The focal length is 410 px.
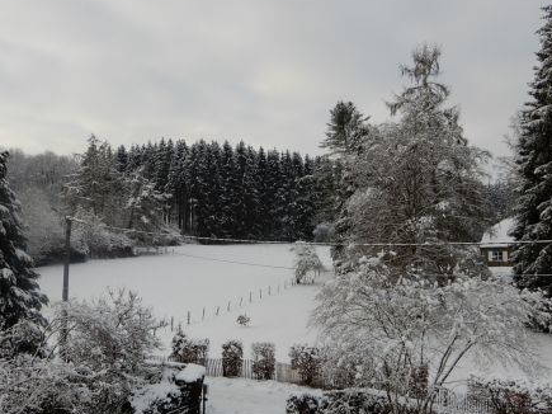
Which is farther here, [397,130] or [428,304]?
[397,130]

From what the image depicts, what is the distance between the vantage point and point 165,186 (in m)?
66.7

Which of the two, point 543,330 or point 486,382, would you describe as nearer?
point 486,382

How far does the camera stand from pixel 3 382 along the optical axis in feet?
26.0

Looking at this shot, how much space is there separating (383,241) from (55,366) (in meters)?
14.6

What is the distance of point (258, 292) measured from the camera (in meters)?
35.2

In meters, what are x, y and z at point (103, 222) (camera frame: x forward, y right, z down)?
(48.09, -20.66, 1.93)

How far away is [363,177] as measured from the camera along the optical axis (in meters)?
20.4

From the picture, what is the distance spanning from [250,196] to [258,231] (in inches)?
235

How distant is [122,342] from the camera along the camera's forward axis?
457 inches

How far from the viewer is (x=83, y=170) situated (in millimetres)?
50379

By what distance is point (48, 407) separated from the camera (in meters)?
11.0

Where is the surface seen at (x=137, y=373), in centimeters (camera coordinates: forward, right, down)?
(1209, -422, 508)

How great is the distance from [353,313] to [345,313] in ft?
1.01

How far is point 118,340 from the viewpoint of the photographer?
37.5 ft

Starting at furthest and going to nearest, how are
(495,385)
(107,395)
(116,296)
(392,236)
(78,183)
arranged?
(78,183) > (116,296) > (392,236) > (495,385) > (107,395)

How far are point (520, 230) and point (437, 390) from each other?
18.4 meters

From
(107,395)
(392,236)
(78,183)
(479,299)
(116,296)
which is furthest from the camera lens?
(78,183)

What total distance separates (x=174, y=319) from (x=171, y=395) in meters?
15.8

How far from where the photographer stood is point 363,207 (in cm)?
1958

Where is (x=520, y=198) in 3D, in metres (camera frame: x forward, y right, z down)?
(23.81, 13.76, -0.42)

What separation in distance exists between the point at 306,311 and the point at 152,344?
1696 cm

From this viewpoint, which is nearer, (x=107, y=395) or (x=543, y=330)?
(x=107, y=395)
